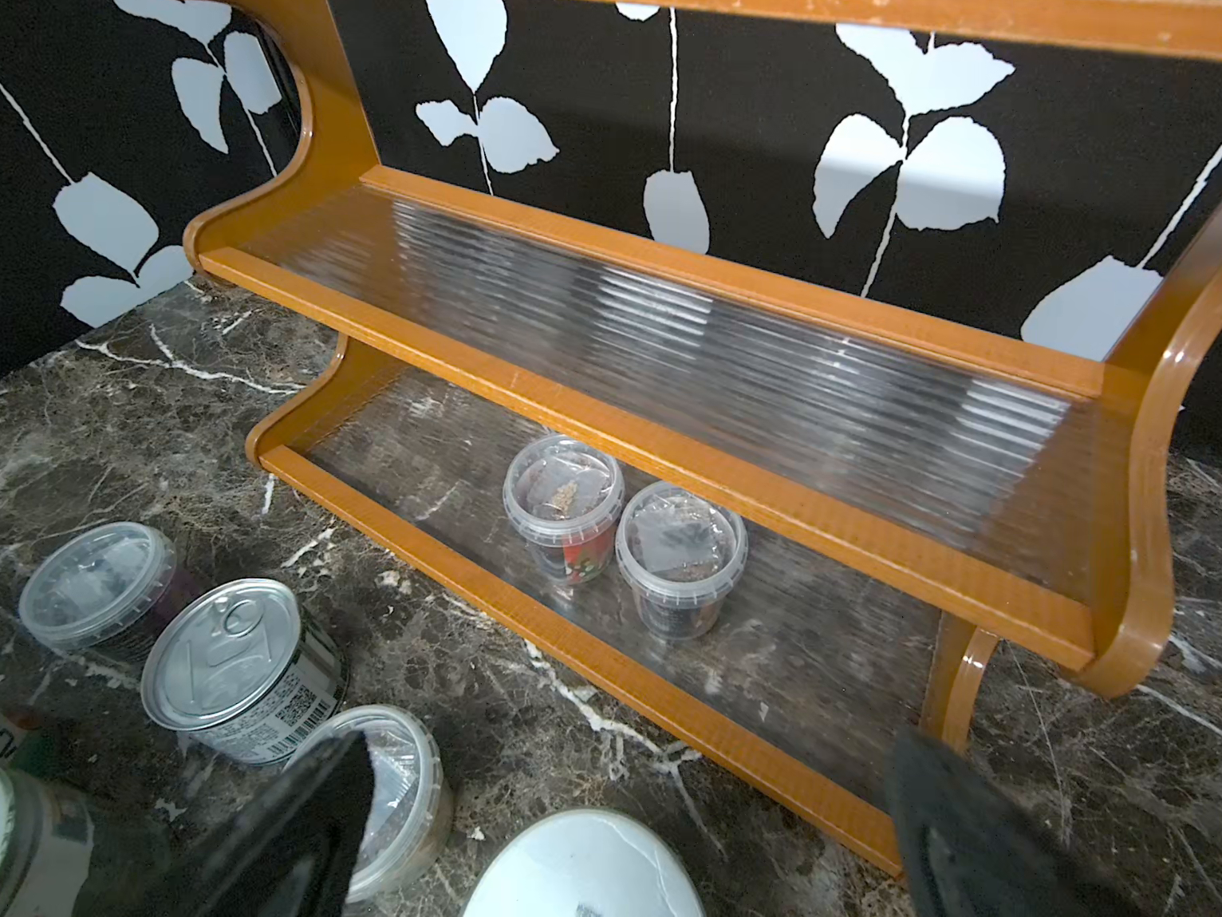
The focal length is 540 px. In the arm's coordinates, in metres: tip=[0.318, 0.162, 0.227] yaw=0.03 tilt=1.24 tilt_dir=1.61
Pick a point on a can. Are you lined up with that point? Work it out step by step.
Can: pixel (242, 682)
Going straight down, the gripper lands at: (635, 876)
Offset right in the picture ≈ -0.195 m
Offset up in the picture ≈ 0.077 m
Picture right, in the arm's axes = (cos(yaw), sin(yaw)) = (cos(0.03), sin(0.03)) = (1.000, 0.030)
Picture up, in the arm's axes = (-sin(yaw), cos(yaw)) = (-0.030, 1.000)
Move = offset right * picture right + offset up * picture up = -0.195 * (1.000, 0.030) + 0.077 * (-0.030, 1.000) = (-0.197, 0.071) m
Goal = tip + move = (0.318, 0.162) + (-0.197, 0.071) = (0.121, 0.233) m
Distance to move = sqrt((-0.197)^2 + 0.071^2) = 0.209 m
Lined up (within 0.02 m)? 0.209 >= 0.02, so no
